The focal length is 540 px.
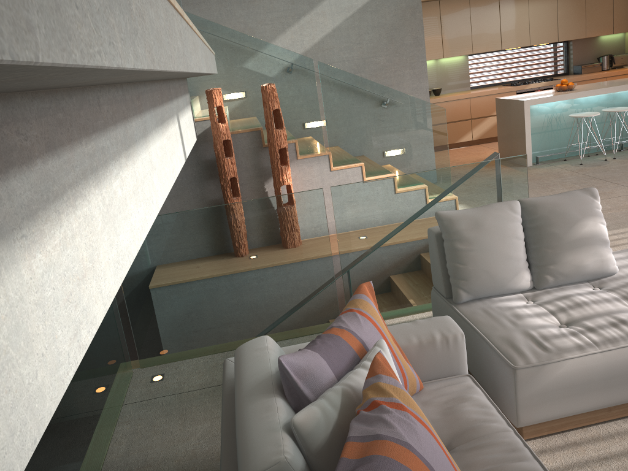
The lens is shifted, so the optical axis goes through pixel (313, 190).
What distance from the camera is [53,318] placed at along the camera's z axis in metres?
1.05

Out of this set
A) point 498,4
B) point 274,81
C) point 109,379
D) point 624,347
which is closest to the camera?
point 624,347

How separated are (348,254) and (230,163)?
2009 millimetres

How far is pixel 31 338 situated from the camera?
37.0 inches

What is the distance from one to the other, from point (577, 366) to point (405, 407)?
1223 millimetres

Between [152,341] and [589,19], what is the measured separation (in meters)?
9.23

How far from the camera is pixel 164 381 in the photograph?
10.8ft

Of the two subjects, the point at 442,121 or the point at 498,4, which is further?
the point at 498,4

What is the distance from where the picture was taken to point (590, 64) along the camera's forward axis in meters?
9.77

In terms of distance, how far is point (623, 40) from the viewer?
10.0 m

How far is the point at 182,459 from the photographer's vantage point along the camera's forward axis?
2598 mm

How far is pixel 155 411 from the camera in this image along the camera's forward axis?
9.87 ft

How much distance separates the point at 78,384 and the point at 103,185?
4.56ft

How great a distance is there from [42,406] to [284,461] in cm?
71

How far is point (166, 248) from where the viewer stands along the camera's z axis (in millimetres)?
3353

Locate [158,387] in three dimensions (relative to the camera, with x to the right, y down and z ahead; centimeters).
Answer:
(-93, 118, 325)

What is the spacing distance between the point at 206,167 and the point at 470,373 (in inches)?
129

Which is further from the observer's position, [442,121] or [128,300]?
[442,121]

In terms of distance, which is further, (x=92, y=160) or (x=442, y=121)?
(x=442, y=121)

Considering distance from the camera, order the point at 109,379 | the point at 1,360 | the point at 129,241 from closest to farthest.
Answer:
the point at 1,360 → the point at 129,241 → the point at 109,379

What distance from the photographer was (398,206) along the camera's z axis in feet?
11.6

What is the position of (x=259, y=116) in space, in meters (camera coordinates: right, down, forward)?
(-0.54, -0.73, 5.37)

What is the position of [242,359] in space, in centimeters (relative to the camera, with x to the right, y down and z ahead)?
(-26, 61, 197)
